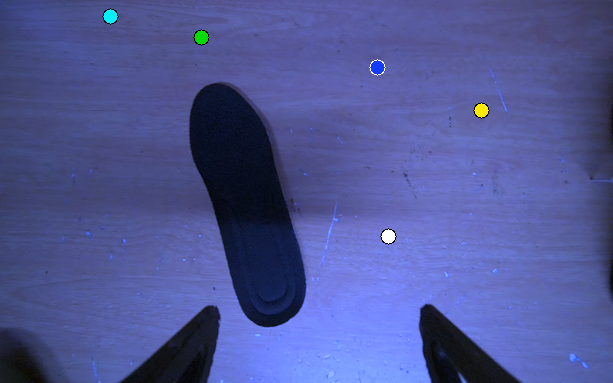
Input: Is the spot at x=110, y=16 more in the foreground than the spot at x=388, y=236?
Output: no
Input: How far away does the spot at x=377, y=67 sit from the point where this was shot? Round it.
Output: 24cm
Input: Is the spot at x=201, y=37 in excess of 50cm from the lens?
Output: no
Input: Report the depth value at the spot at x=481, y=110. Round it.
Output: 23cm
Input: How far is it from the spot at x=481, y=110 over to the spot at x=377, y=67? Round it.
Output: 12cm
